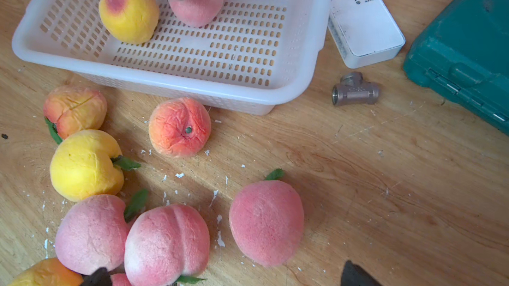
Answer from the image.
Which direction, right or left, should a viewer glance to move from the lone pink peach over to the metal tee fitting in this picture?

right

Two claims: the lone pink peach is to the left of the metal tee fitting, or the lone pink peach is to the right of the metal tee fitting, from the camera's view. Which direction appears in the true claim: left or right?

left

